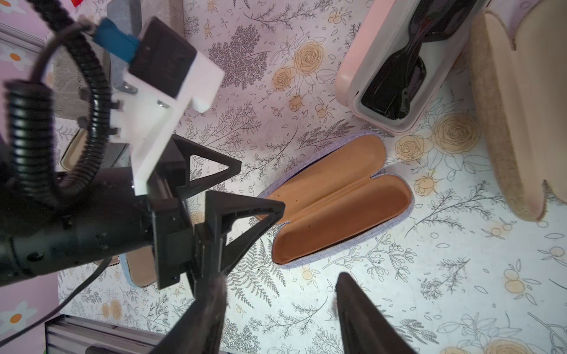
Input: Check: the surface at (213, 218) nearer than 8 centimeters to camera?
Output: Nope.
Input: How much is the distance from the surface at (506, 246) to the surface at (510, 186)?
Output: 8.9 centimeters.
Input: Between the surface at (510, 186) and the surface at (451, 310), how much farther out is the latter?
Output: 6.1 centimeters.
Input: Between the surface at (283, 62) and the surface at (301, 258), which is further from where the shot was taken?
Output: The surface at (283, 62).
Input: Camera distance of the surface at (433, 43)?
Output: 21.4 centimeters.
Input: depth of the surface at (506, 246)
Output: 18.9 centimeters.
Input: Straight-line distance, the surface at (283, 62) to the surface at (451, 310)?
Output: 33.5 centimeters.
